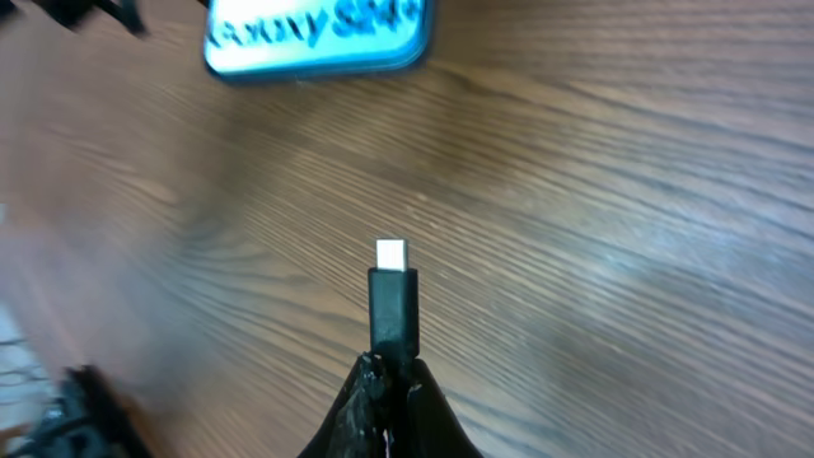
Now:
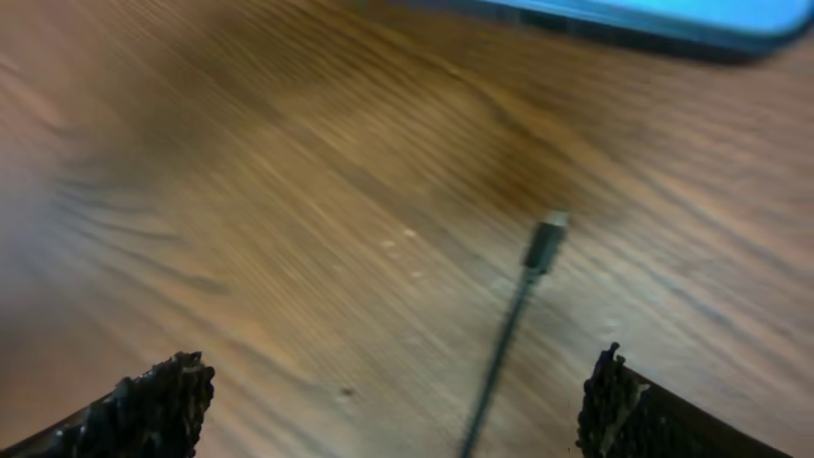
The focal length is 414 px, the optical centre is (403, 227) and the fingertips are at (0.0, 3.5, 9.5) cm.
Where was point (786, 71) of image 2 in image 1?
out of view
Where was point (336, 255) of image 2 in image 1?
[378, 229]
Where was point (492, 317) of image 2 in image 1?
[499, 242]
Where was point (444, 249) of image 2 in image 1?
[450, 201]
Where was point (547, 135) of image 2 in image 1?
[506, 87]
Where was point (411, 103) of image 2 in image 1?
[397, 98]
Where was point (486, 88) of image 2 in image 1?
[451, 67]
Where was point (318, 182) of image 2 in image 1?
[350, 181]
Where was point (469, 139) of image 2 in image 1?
[448, 111]
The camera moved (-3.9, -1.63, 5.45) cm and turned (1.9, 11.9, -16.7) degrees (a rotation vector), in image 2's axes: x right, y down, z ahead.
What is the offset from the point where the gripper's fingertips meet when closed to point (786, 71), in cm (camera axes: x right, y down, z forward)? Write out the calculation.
Match in image 1: out of view, so can't triangulate
Depth ≈ 17.3 cm
Right of the camera ≈ 16.2 cm
Down from the camera ≈ -6.5 cm
Offset = (right, down, depth) − fingertips = (16.2, -6.5, 17.3) − (0.0, 3.5, 9.5) = (16.2, -10.0, 7.8) cm
Between the fingers? no
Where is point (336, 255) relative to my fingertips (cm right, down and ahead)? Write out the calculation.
Match in image 1: (378, 229)
Lens distortion: small
With the camera's turn undone = (378, 229) rotated by (-1.9, -11.9, 16.7) degrees = (289, 223)
Parallax in x = 289 − 336 = -47 px
Pixels from centre = 289 − 403 = -114 px
Depth = (focal length × move right − pixels from centre × move ahead) ÷ parallax = (414 × (-3.9) − (-114) × 5.45) ÷ (-47) = (-1614.6 − (-621.3)) ÷ (-47) = -993.3 ÷ (-47) = 21.1 cm
Right of the camera = (x − centre x) × depth ÷ focal length = (336 − 403) × 21.1 ÷ 414 = -3.4 cm
Down from the camera = (y − centre y) × depth ÷ focal length = (255 − 227) × 21.1 ÷ 414 = 1.4 cm
Offset = (right, down, depth) − fingertips = (-3.4, 1.4, 21.1) − (0.0, 3.5, 9.5) = (-3.4, -2.1, 11.6) cm
Between the fingers? no
